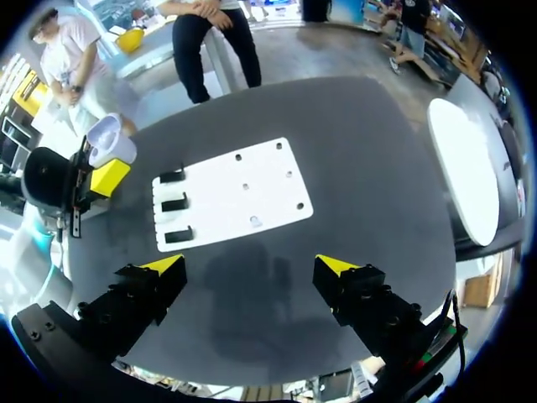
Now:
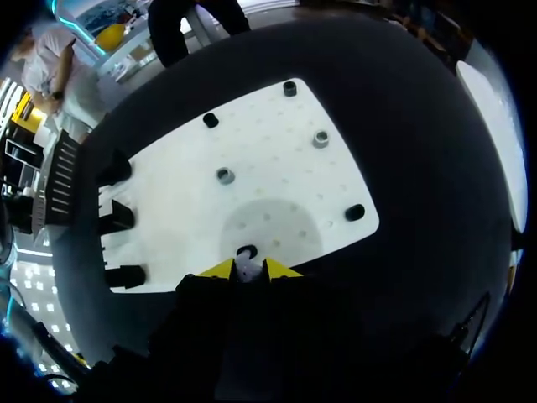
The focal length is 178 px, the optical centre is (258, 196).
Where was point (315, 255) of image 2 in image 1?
[280, 224]
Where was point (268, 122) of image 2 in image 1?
[266, 163]
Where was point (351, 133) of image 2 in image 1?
[305, 171]
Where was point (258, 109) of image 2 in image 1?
[262, 155]
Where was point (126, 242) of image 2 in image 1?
[178, 217]
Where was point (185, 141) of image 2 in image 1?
[222, 165]
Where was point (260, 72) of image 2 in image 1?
[264, 129]
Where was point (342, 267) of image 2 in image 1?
[294, 229]
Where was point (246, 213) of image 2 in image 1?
[254, 203]
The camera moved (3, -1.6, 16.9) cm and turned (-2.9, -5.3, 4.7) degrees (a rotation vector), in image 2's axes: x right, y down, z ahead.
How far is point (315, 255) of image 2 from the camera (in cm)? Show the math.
Same point in image 1: (280, 224)
Lens distortion: too large to triangulate
Depth by eye: about 11.0 cm
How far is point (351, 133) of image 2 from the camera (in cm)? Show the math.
Same point in image 1: (305, 171)
Lens distortion: too large to triangulate
Depth by eye: about 12.6 cm
